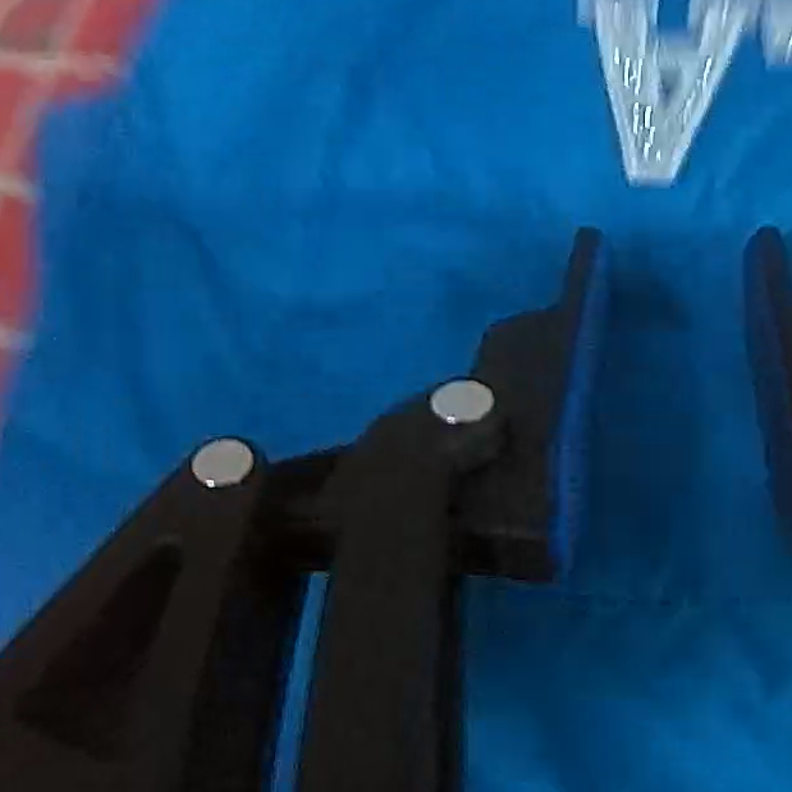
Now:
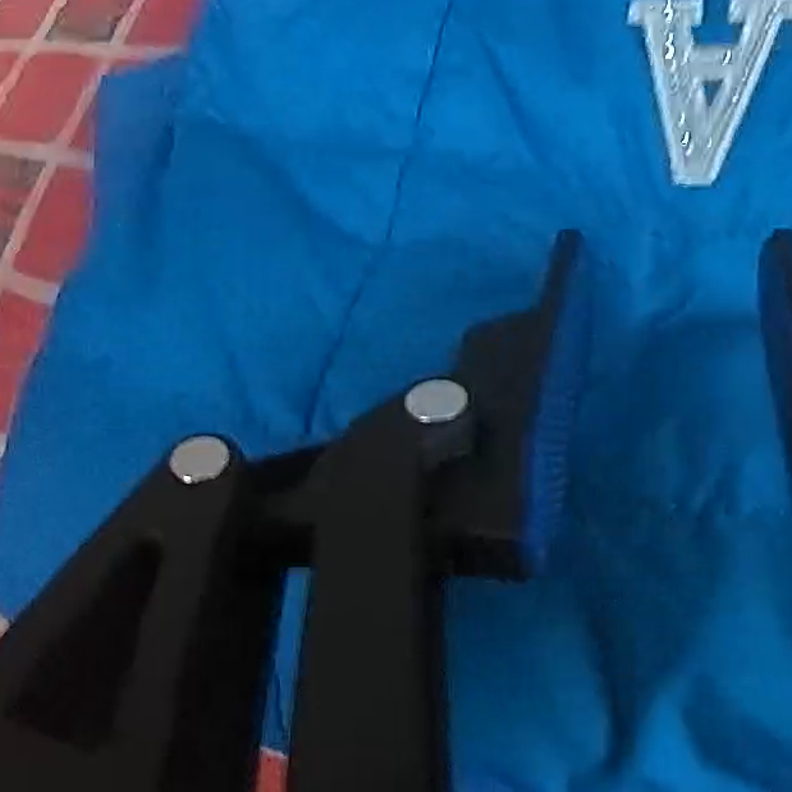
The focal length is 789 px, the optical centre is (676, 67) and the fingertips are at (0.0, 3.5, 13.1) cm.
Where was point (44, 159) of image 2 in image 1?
out of view
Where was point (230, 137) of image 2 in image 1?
[182, 156]
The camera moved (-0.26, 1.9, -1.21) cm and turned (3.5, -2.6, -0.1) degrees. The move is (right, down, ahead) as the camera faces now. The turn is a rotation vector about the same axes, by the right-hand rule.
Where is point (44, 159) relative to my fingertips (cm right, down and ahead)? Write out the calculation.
In image 1: out of view, so can't triangulate
Depth ≈ 20.2 cm
Right of the camera ≈ -21.5 cm
Down from the camera ≈ 3.1 cm
Offset = (right, down, depth) - fingertips = (-21.5, 3.1, 20.2) - (0.0, 3.5, 13.1) = (-21.5, -0.4, 7.1) cm
Between the fingers? no
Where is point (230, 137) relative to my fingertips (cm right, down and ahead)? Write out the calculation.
In image 1: (182, 156)
Lens distortion: too large to triangulate
Depth ≈ 14.8 cm
Right of the camera ≈ -9.5 cm
Down from the camera ≈ 1.5 cm
Offset = (right, down, depth) - fingertips = (-9.5, 1.5, 14.8) - (0.0, 3.5, 13.1) = (-9.5, -2.0, 1.7) cm
Between the fingers? no
